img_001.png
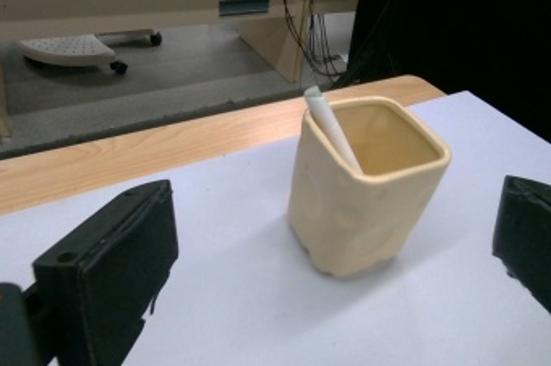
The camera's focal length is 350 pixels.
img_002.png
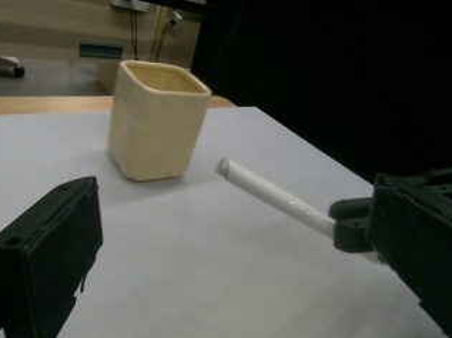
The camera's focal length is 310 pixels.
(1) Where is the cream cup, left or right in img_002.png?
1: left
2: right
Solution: 1
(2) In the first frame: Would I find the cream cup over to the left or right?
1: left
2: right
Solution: 2
